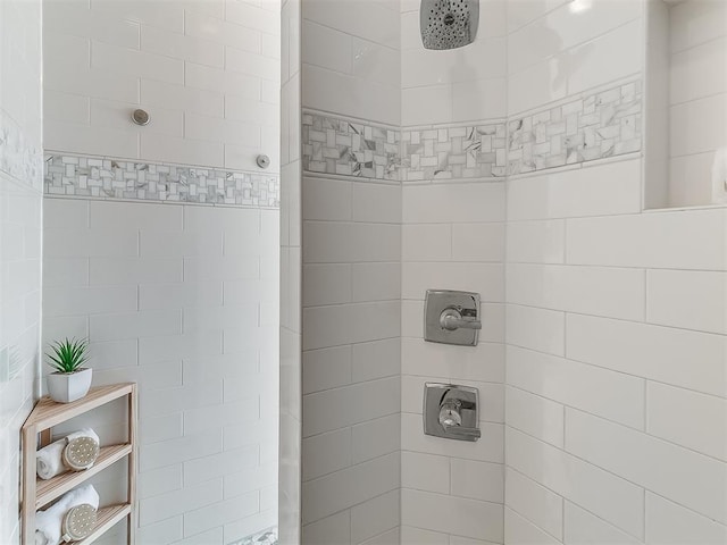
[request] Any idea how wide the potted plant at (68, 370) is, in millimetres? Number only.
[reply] 116
